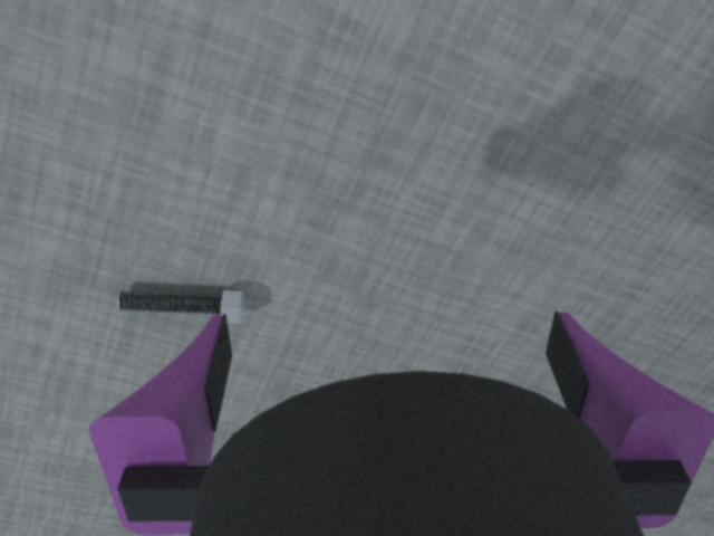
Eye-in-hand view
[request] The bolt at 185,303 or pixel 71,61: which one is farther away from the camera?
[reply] The bolt at 185,303 is further.
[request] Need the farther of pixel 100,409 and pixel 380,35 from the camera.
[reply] That would be pixel 100,409.
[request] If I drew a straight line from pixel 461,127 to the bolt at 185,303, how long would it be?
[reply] Roughly 122mm.
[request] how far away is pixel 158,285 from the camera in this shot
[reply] Pixel 158,285 sits about 247mm away.
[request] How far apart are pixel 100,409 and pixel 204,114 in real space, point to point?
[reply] Straight line: 148mm.
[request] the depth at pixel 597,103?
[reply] I'd estimate 217mm.
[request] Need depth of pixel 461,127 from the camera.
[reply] I'd say 219mm.
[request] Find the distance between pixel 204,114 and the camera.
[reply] Approximately 211mm.
